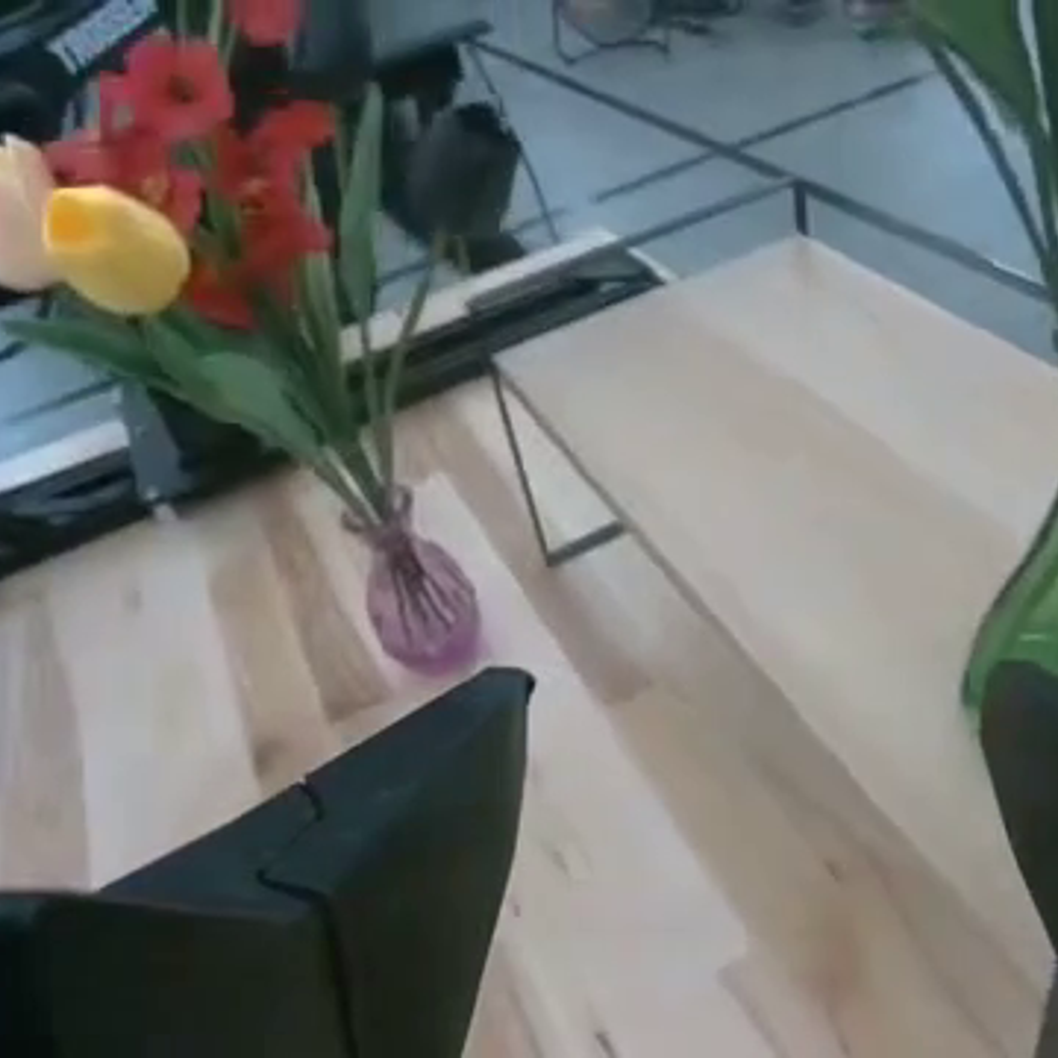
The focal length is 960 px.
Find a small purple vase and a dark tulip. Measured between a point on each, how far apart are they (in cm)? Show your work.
Small purple vase: pixel (418, 589), depth ≈ 50.9 cm
Dark tulip: pixel (465, 160), depth ≈ 30.8 cm
Gap in the image plane ≈ 16.5 cm
Depth gap = 50.9 − 30.8 = 20.1 cm
Total distance = √(gap in the image plane² + depth gap²) = √(16.5² + 20.1²) = 26.0 cm
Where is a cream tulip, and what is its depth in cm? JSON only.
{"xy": [1, 174], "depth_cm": 30.5}
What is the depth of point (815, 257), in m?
0.532
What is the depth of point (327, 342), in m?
0.397
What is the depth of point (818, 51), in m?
3.920
